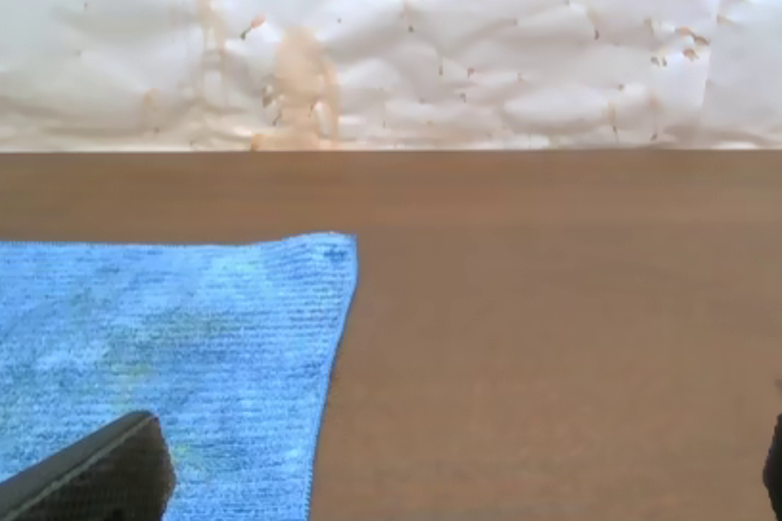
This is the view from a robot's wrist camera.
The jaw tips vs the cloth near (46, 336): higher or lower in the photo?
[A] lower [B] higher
A

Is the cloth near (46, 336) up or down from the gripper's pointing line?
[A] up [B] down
B

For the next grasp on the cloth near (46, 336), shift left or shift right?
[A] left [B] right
A

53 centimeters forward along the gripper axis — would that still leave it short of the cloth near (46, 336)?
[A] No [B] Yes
A

